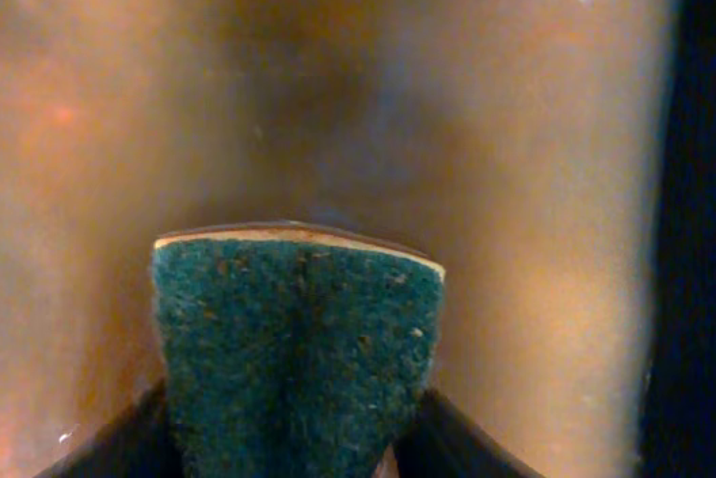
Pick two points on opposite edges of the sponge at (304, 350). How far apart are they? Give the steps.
True size ≈ 4.3 cm
Edges: (164, 350), (431, 350)
Size in the image = 431 - 164 = 267 px
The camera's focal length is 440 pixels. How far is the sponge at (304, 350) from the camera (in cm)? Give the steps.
Depth = focal length × true size / size in the image = 440 × 4.3 / 267 = 7.1 cm
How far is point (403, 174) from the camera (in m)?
0.103
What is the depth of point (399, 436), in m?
0.072
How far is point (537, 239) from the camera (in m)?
0.105
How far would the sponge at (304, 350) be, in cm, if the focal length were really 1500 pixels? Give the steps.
Depth = focal length × true size / size in the image = 1500 × 4.3 / 267 = 24.2 cm
